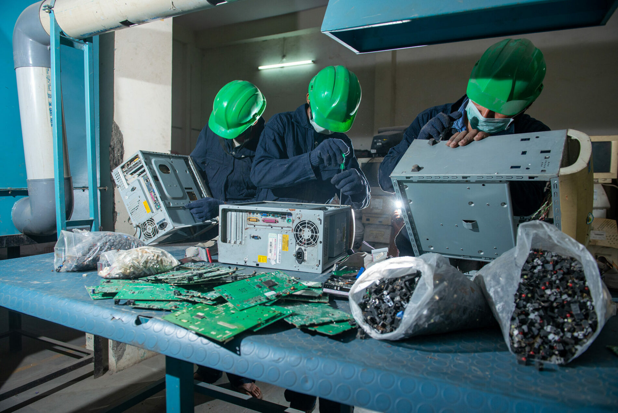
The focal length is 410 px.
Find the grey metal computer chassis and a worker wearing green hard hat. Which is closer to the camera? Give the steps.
Grey metal computer chassis: at (473, 191), depth ≈ 103.4 cm
Worker wearing green hard hat: at (228, 172), depth ≈ 199.8 cm
Comparison: 103.4 < 199.8
Closer: grey metal computer chassis
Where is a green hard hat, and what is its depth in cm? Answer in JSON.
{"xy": [507, 76], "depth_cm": 116.9}
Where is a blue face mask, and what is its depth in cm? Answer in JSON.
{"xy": [485, 121], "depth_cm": 127.0}
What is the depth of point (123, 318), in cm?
96.1
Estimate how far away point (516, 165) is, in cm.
97.0
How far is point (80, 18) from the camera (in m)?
1.630
